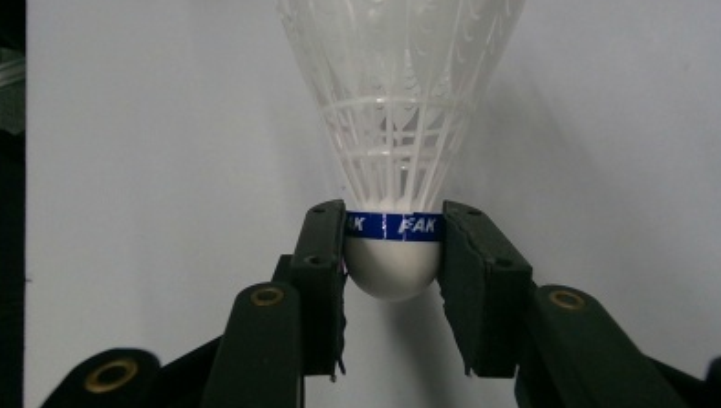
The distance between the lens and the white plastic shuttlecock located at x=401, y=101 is 82 millimetres.
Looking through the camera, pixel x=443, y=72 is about 81 millimetres away.
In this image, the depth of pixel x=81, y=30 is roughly 197 millimetres.
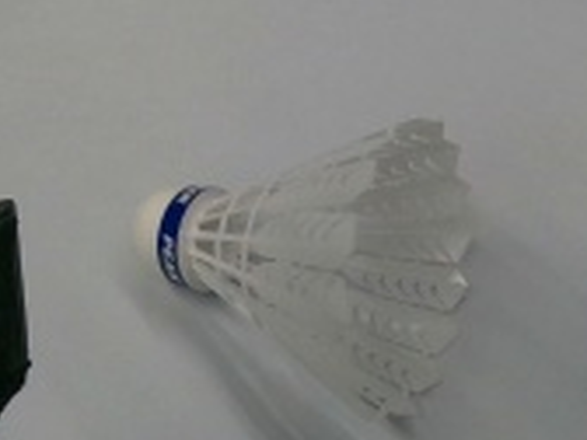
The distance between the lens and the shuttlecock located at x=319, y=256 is 154 millimetres.
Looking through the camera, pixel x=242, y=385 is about 182 millimetres away.
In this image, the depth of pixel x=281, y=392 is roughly 179 millimetres.
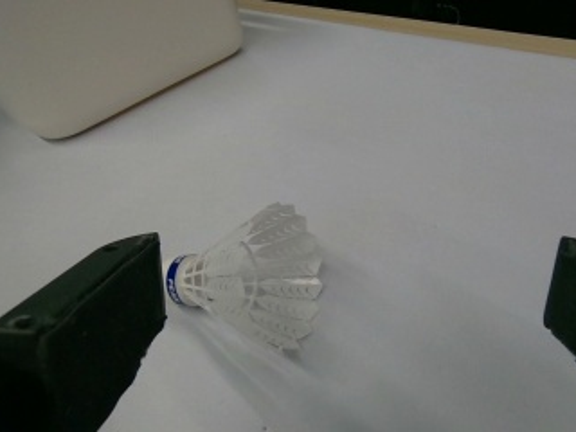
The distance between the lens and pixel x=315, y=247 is 216 millimetres.
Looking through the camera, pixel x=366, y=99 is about 322 millimetres away.
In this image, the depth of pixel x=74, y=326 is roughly 64 millimetres.
